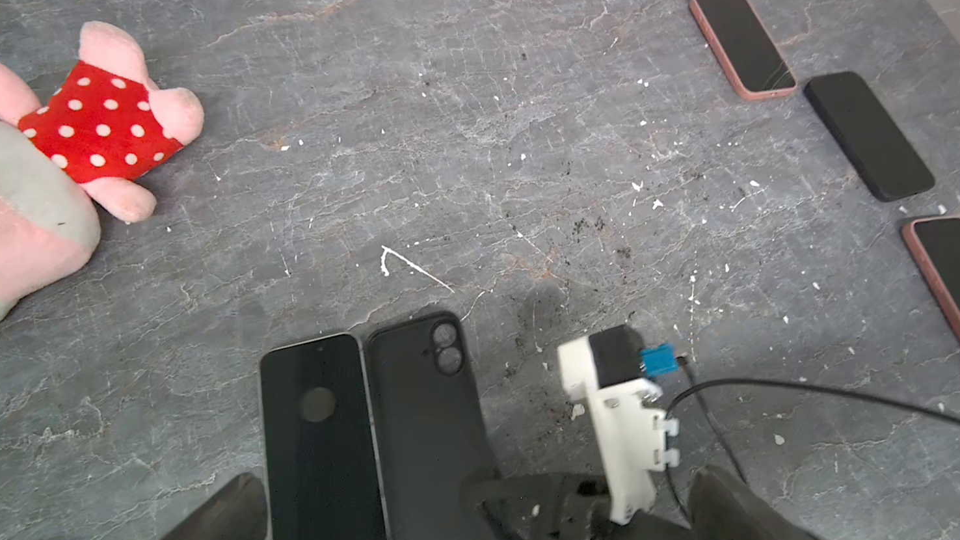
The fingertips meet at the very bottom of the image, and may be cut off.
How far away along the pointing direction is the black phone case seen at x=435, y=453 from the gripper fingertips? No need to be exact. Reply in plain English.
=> Measured along the approach axis, the fingertips are short of the black phone case seen at x=435, y=453 by 0.15m.
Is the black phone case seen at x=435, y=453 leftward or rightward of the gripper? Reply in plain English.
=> To bring the tool in line with the black phone case seen at x=435, y=453, nudge it left.
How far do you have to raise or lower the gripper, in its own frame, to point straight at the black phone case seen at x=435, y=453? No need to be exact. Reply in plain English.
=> The TCP, moving up or down in the gripper frame to center on the black phone case seen at x=435, y=453, needs to go 0.16m down.
